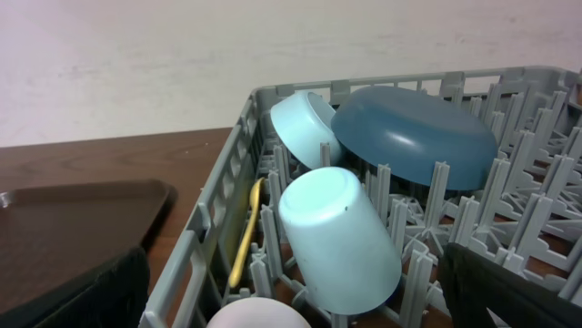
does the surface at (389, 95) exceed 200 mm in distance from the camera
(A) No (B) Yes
(B)
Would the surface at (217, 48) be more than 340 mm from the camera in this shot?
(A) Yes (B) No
(A)
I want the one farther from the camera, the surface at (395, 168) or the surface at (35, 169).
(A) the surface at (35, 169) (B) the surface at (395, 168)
(A)
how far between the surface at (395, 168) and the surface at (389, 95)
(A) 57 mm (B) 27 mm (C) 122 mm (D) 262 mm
(C)
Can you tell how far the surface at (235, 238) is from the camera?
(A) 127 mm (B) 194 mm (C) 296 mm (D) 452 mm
(C)
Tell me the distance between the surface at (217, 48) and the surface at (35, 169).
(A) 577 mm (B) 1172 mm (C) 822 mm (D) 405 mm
(D)
